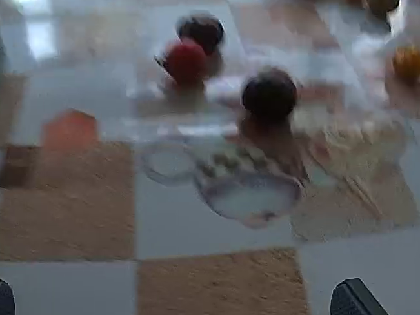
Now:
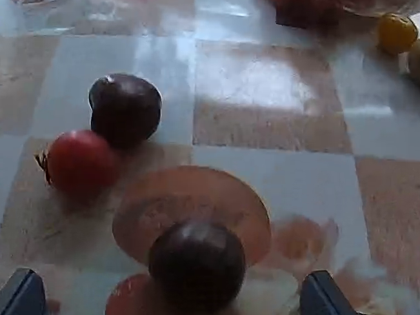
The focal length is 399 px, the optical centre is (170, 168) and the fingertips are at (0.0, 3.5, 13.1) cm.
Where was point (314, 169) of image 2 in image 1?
[321, 60]
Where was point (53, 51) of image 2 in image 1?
[136, 17]
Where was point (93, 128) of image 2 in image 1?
[189, 40]
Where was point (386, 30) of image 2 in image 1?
out of view
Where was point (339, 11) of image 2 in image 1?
out of view
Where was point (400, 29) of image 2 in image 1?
out of view
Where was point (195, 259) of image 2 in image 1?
[269, 86]
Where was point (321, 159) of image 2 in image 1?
[324, 56]
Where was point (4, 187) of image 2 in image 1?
[129, 85]
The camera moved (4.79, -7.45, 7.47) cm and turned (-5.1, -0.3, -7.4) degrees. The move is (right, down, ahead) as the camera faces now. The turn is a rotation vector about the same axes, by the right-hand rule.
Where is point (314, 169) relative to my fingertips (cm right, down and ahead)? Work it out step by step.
Match in image 1: (321, 60)
Lens distortion: too large to triangulate
Depth by eye ≈ 14.6 cm
Right of the camera ≈ 5.5 cm
Down from the camera ≈ 0.0 cm
Offset = (right, down, depth) − fingertips = (5.5, 0.0, 14.6) − (0.0, 3.5, 13.1) = (5.5, -3.5, 1.5) cm
Is that point where the fingertips would close? no
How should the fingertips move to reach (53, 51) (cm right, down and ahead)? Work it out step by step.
Match in image 1: (136, 17)
Lens distortion: large, but it mostly cancels out here
Corrected for the turn = (136, 17) rotated by (5.1, 0.3, 7.4) degrees = (160, -28)
Parallax in x = 160 − 53 = 107 px
Pixels from centre = 160 − 170 = -10 px
Depth = (focal length × move right − pixels from centre × move ahead) ÷ parallax = (399 × 4.79 − (-10) × 7.47) ÷ 107 = (1911.21 − (-74.7)) ÷ 107 = 1985.91 ÷ 107 = 18.6 cm
Right of the camera ≈ -5.8 cm
Down from the camera ≈ -5.8 cm
Offset = (right, down, depth) − fingertips = (-5.8, -5.8, 18.6) − (0.0, 3.5, 13.1) = (-5.8, -9.3, 5.5) cm
Is that point where the fingertips would close? no
